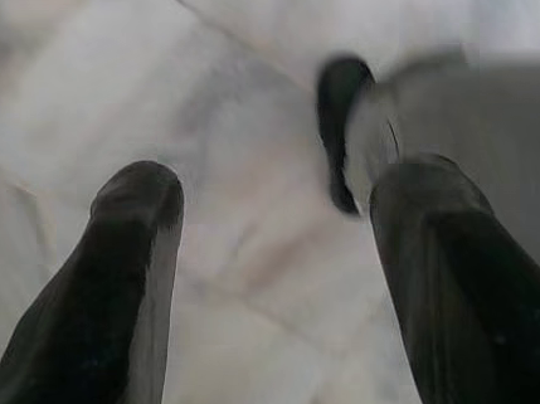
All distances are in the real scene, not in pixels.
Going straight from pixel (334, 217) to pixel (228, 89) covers 8.1 inches.
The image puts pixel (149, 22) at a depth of 22.0 inches.
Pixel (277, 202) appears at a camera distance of 25.0 inches.
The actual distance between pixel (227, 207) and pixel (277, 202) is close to 2.5 inches.
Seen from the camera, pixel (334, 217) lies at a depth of 25.3 inches.
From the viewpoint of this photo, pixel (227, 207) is 25.1 inches away.
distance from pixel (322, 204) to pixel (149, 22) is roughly 12.0 inches
